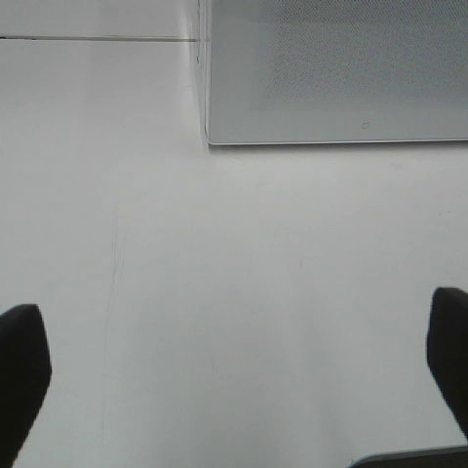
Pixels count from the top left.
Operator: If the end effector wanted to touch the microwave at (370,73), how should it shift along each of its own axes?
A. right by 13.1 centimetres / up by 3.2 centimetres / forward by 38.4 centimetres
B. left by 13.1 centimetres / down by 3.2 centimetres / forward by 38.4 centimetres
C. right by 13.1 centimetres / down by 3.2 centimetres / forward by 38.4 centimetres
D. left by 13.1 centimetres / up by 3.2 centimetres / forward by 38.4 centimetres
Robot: A. right by 13.1 centimetres / up by 3.2 centimetres / forward by 38.4 centimetres
